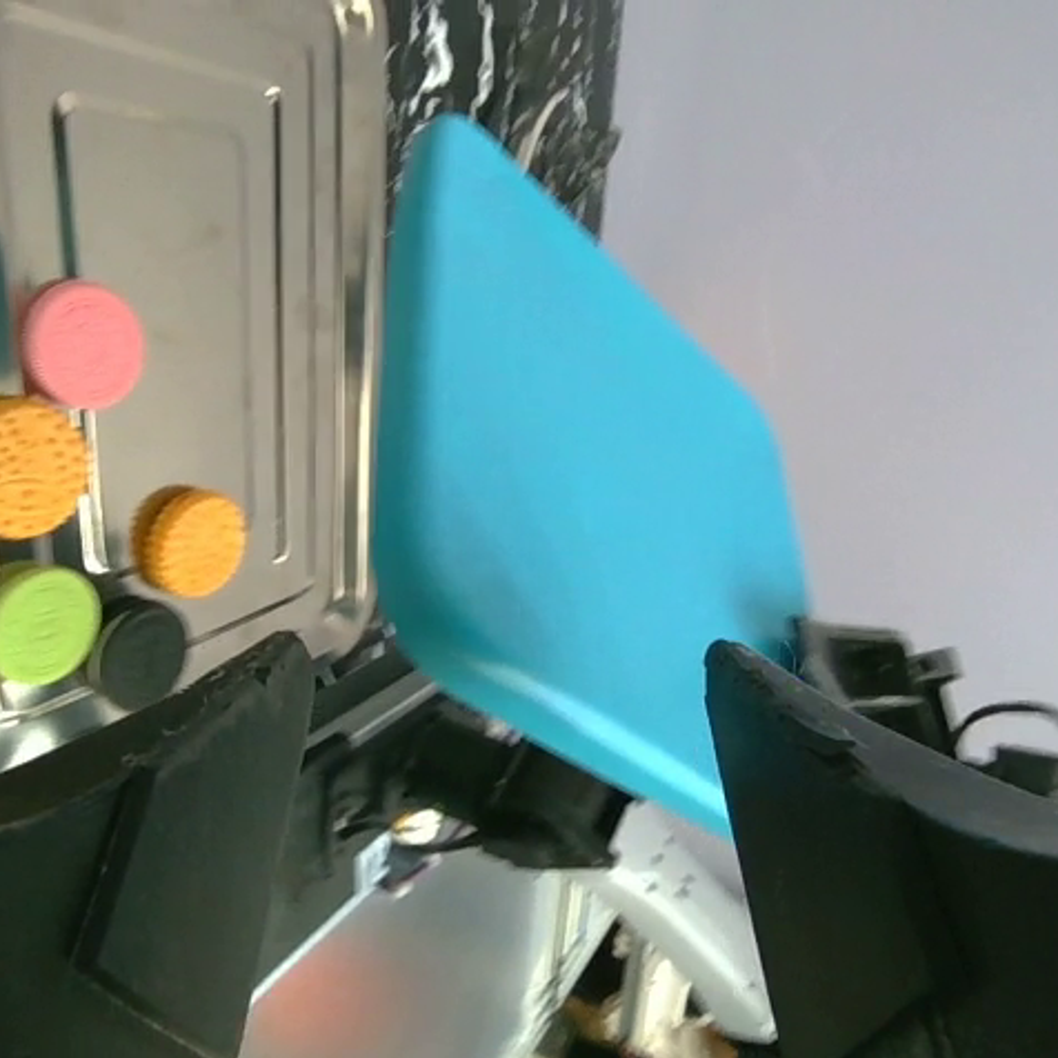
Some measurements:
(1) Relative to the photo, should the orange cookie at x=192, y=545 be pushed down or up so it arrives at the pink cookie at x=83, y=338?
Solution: up
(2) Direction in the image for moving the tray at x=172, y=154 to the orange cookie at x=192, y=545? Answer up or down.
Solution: down
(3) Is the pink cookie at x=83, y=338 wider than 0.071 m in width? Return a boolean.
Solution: False
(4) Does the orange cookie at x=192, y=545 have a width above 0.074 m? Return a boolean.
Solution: False
